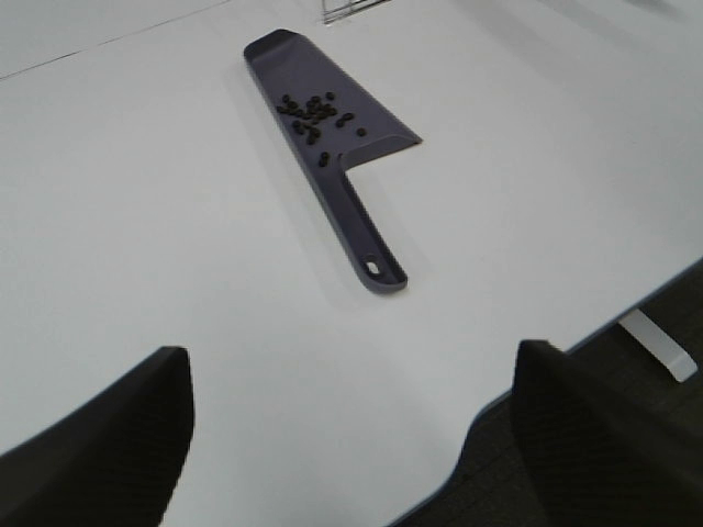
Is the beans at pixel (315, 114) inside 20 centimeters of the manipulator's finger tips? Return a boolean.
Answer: False
